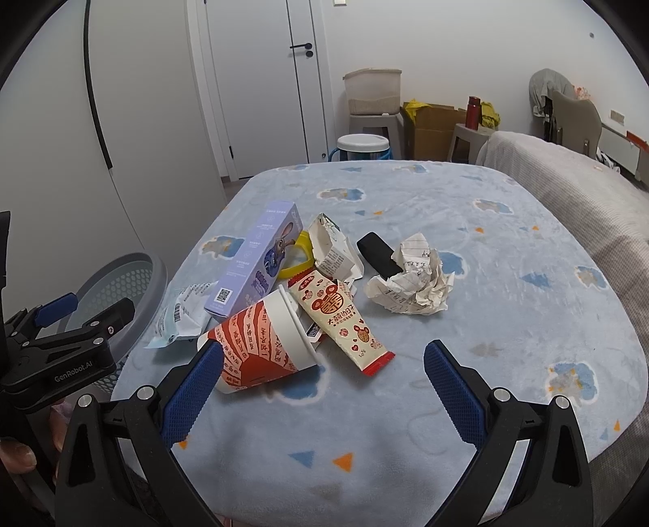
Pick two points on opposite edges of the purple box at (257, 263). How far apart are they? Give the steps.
Actual size ≈ 5.0 cm
Opposite edges: (237, 251), (277, 275)
Apparent size = sqrt((277 - 237)^2 + (275 - 251)^2) = 47 px
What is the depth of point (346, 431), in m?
0.16
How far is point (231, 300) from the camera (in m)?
0.21
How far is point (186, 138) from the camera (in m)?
0.71
